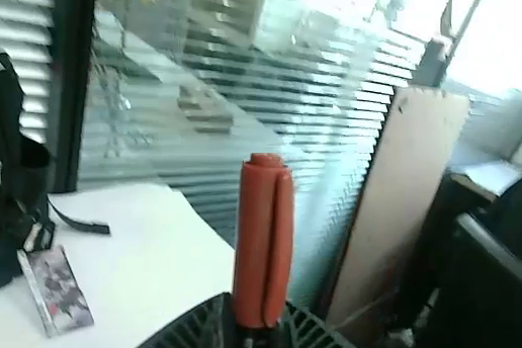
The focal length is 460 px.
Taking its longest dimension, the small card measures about 3.2 in.
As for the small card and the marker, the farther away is the small card.
